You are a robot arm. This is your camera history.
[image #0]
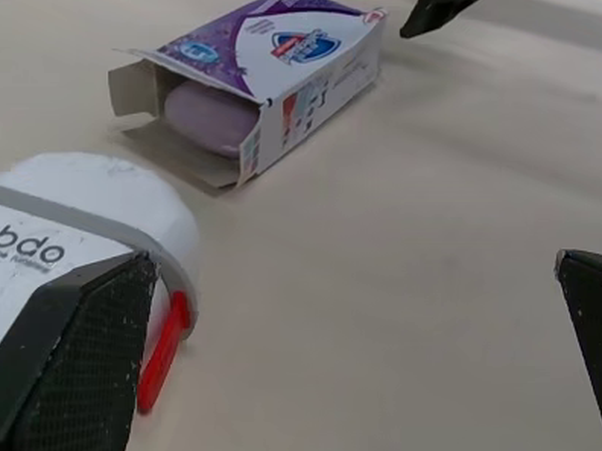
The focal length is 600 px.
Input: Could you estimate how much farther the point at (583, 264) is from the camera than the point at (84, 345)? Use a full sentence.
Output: Behind the point at (84, 345), at a greater camera distance, sits the point at (583, 264), by 1.0 inches.
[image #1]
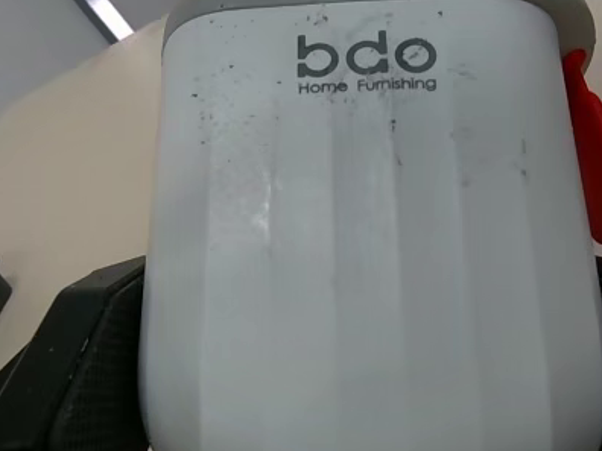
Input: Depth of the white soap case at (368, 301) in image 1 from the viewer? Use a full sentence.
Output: The white soap case at (368, 301) in image 1 sits 2.7 inches from the camera.
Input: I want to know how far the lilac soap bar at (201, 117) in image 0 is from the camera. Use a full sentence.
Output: Relative to the camera, the lilac soap bar at (201, 117) in image 0 sits at a depth of 8.9 inches.
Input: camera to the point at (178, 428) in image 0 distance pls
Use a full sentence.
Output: The depth of the point at (178, 428) in image 0 is 5.8 inches.
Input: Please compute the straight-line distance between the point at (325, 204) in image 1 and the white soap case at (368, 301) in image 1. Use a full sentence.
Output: The distance from the point at (325, 204) in image 1 to the white soap case at (368, 301) in image 1 is 0.5 inches.
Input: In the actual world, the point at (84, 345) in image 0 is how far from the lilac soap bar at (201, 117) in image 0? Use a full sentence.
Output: Measured point to point, the point at (84, 345) in image 0 and the lilac soap bar at (201, 117) in image 0 are 6.5 inches apart.
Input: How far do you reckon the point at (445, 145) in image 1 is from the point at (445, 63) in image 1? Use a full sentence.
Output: Going straight from the point at (445, 145) in image 1 to the point at (445, 63) in image 1 covers 0.5 inches.
